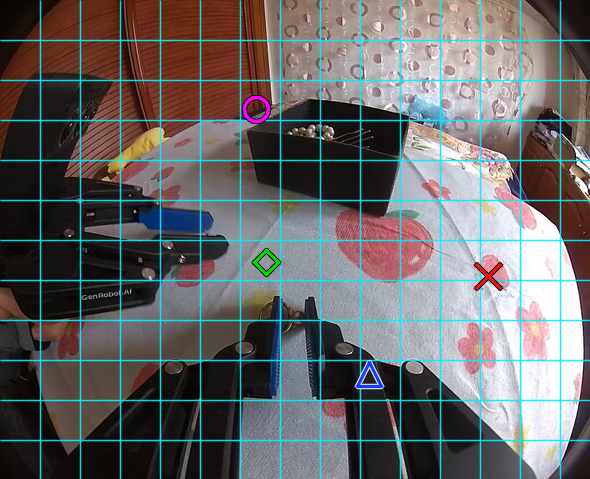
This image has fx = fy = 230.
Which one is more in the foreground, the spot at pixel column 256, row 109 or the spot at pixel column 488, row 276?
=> The spot at pixel column 488, row 276
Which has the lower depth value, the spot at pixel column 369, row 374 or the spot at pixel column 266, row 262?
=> The spot at pixel column 369, row 374
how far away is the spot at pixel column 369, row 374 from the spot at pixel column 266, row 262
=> 10.6 centimeters
